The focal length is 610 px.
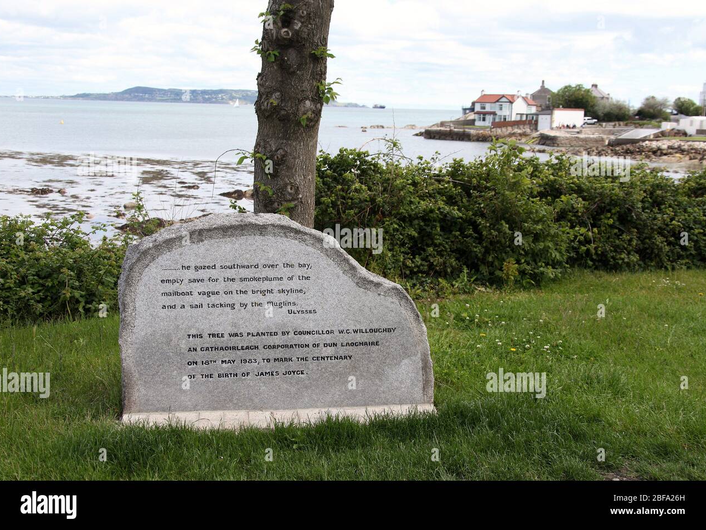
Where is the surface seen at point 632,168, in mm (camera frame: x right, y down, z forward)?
(4737, -1631, 10424)

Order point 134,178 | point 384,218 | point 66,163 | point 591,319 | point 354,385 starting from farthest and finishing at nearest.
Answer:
point 66,163 > point 134,178 > point 384,218 > point 591,319 > point 354,385

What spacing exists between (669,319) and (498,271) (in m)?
2.28

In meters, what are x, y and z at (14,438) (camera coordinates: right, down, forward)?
(-2.38, 1.22, 4.32)

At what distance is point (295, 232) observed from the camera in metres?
4.75

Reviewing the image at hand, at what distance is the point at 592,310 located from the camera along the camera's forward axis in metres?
7.56

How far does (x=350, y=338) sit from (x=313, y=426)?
0.73 m

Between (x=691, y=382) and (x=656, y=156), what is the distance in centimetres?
4860

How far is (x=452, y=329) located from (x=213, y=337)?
10.3 feet

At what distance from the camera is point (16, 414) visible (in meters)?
4.72

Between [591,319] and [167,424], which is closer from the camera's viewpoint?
[167,424]

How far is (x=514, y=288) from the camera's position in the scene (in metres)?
8.72

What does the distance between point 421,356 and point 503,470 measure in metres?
1.21

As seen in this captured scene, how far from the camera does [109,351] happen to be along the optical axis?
614cm

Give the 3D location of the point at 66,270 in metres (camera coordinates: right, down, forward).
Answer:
(-3.47, 0.06, 7.43)

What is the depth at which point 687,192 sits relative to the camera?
10.5 metres

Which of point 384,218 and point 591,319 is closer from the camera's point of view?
point 591,319

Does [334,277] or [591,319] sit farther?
[591,319]

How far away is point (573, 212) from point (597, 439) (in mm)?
5813

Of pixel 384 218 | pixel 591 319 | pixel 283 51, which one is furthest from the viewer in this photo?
pixel 384 218

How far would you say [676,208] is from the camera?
10166 mm

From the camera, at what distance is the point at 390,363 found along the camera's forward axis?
4926mm

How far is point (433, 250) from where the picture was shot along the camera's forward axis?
878 cm
